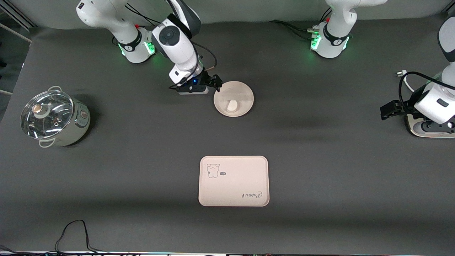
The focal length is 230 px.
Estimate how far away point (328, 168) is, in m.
1.026
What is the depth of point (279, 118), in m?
1.121
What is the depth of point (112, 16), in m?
0.986
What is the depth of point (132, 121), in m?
1.149
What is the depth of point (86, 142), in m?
1.123
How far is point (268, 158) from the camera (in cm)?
105.5
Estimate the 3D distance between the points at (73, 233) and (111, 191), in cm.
21.9
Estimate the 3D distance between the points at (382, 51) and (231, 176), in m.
1.033
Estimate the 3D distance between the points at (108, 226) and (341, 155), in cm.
106.0
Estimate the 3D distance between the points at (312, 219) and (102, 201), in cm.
90.4
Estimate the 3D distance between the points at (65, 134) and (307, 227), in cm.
111.6
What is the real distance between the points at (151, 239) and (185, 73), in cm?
69.0
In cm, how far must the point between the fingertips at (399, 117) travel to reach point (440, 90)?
21.4
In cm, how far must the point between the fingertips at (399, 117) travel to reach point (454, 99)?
21.8
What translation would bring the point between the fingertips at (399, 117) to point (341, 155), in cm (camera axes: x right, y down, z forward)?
0.4, 15.4, 35.4
